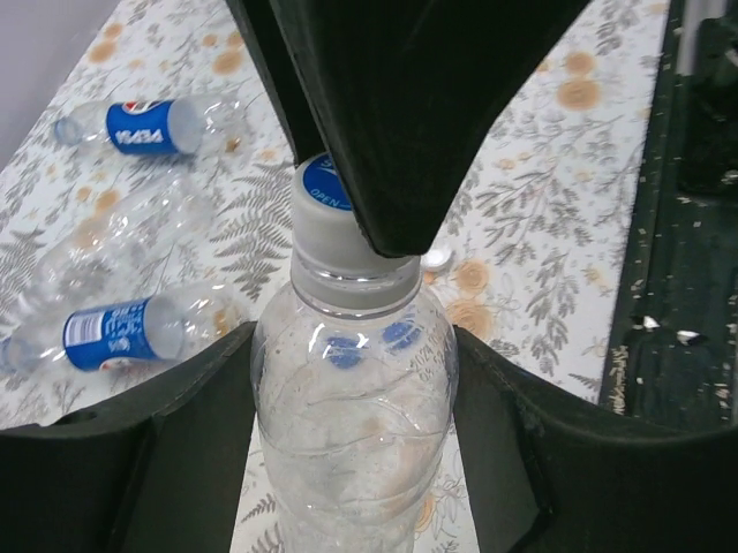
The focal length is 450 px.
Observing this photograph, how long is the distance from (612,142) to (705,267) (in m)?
0.14

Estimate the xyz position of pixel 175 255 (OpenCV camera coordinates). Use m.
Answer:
(-0.187, -0.026, 0.459)

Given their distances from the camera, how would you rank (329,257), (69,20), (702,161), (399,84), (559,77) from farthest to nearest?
(69,20)
(559,77)
(702,161)
(329,257)
(399,84)

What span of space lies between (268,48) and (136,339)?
0.34 metres

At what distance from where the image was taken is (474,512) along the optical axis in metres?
0.11

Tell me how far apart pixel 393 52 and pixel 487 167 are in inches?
15.65

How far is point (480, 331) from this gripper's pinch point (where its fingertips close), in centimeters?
24.6

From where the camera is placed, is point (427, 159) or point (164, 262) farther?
point (164, 262)

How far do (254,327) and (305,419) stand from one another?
0.04m

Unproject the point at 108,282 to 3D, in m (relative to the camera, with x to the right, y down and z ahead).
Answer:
(-0.258, 0.002, 0.462)

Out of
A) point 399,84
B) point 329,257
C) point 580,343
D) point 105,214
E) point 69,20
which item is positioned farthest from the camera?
point 69,20

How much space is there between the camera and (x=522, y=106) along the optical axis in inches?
17.64

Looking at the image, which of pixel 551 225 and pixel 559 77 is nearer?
pixel 551 225

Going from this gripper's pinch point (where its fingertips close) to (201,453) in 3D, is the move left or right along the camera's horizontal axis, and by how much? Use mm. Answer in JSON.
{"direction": "left", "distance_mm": 31}

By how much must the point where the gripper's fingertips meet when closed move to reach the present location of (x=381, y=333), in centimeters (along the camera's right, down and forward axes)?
(0.7, -0.5, -3.8)

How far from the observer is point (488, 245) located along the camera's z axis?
0.40 meters

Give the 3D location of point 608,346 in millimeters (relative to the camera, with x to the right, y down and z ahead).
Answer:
(194, 51, 351)

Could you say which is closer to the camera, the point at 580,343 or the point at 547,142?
the point at 580,343

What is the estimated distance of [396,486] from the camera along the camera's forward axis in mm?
128

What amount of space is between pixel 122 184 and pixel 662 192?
548 millimetres

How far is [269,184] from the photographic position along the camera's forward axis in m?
0.47

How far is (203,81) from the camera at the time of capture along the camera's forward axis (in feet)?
1.81

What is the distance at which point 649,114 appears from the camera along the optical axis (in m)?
0.42

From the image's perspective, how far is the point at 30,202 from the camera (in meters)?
0.53

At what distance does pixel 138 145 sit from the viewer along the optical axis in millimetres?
478

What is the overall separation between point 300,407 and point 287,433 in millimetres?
11

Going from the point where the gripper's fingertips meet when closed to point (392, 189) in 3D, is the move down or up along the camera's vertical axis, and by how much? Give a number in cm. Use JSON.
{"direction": "up", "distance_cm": 3.4}
